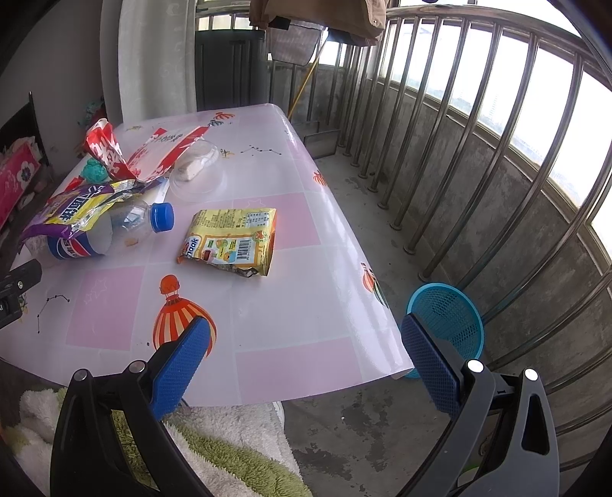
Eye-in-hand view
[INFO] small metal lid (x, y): no small metal lid in this image
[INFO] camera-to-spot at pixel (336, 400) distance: 52.6 centimeters
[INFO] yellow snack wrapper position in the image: (229, 242)
